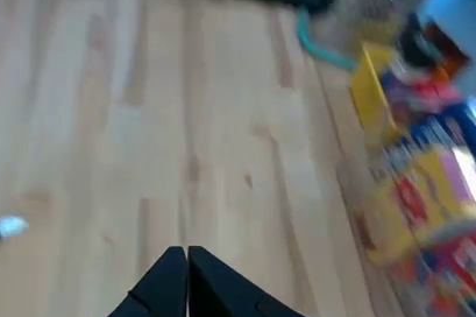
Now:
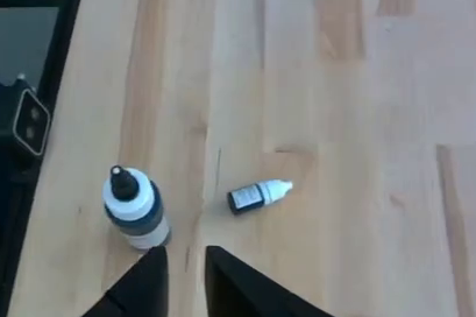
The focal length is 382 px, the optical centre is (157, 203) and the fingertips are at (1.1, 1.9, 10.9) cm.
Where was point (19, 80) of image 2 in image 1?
out of view
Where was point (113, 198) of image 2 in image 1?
out of view
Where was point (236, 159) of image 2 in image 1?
out of view
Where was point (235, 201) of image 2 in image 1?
out of view
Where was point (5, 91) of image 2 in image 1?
out of view
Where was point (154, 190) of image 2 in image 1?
out of view
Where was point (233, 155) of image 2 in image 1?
out of view
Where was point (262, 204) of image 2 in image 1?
out of view
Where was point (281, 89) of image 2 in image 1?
[37, 147]
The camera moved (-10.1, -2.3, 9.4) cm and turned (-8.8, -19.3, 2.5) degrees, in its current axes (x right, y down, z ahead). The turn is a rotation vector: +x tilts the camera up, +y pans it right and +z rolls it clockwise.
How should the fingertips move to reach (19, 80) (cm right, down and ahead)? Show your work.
In image 1: out of view, so can't triangulate
Depth by eye ≈ 29.9 cm
Right of the camera = (x - centre x) * depth / focal length = (19 - 157) * 29.9 / 382 = -10.8 cm
Down from the camera = (y - centre y) * depth / focal length = (80 - 203) * 29.9 / 382 = -9.6 cm
From the fingertips = (right, down, depth) - fingertips = (-10.8, -9.6, 29.9) - (1.1, 1.9, 10.9) = (-11.9, -11.5, 19.0) cm
Between the fingers? no
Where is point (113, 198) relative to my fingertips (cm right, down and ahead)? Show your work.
In image 1: out of view, so can't triangulate
Depth by eye ≈ 20.9 cm
Right of the camera = (x - centre x) * depth / focal length = (113 - 157) * 20.9 / 382 = -2.4 cm
Down from the camera = (y - centre y) * depth / focal length = (198 - 203) * 20.9 / 382 = -0.3 cm
From the fingertips = (right, down, depth) - fingertips = (-2.4, -0.3, 20.9) - (1.1, 1.9, 10.9) = (-3.5, -2.2, 10.0) cm
Between the fingers? no
